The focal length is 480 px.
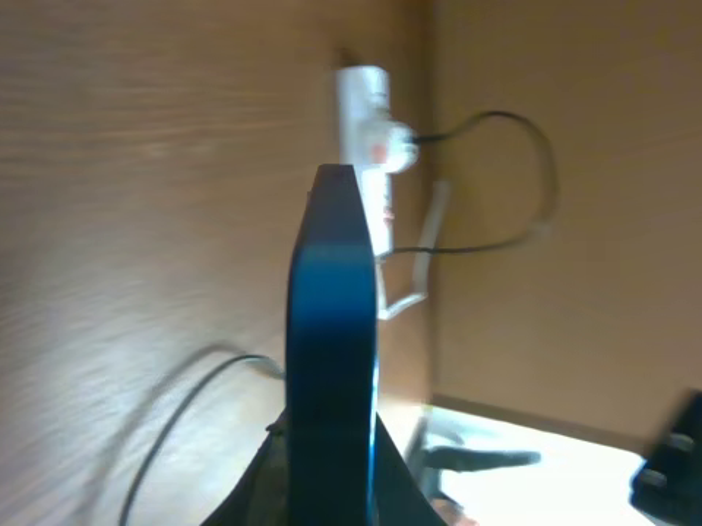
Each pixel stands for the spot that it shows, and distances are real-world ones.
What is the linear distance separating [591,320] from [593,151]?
0.291m

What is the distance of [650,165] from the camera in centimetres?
73.8

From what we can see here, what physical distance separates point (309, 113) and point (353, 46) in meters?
0.130

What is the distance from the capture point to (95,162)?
0.230 metres

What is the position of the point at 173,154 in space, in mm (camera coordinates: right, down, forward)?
(-105, -64, 277)

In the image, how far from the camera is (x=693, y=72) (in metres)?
0.686

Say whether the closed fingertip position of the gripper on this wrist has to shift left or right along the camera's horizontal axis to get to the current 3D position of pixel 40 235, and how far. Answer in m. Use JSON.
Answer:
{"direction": "left", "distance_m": 0.135}

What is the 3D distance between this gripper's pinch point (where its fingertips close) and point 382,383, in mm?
597

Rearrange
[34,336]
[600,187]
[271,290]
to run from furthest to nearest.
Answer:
[600,187] > [271,290] > [34,336]

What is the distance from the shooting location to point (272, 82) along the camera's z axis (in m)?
0.368

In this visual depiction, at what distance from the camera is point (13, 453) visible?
20.1 centimetres

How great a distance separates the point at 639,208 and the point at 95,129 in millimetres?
787

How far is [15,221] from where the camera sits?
0.644ft

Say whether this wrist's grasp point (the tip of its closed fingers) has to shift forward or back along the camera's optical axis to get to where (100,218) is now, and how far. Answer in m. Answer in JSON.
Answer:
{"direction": "forward", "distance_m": 0.139}

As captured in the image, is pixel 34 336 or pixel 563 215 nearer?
pixel 34 336

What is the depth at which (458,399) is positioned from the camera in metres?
0.997

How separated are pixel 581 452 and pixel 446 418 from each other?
0.268 meters

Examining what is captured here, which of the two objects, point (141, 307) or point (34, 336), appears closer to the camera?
point (34, 336)

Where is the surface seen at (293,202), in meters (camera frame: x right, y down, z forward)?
(-0.050, -0.052, 0.407)

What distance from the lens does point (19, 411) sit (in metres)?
0.203

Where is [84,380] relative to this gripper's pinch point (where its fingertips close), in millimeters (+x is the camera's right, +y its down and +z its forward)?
(-129, 25, 136)

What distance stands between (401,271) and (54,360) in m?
0.544

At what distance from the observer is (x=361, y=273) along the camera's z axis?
60mm

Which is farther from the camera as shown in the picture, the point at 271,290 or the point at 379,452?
the point at 271,290

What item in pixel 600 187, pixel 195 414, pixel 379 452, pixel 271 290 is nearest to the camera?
pixel 379 452

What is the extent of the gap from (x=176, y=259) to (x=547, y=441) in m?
0.920

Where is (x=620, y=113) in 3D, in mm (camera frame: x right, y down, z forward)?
(416, -231, 737)
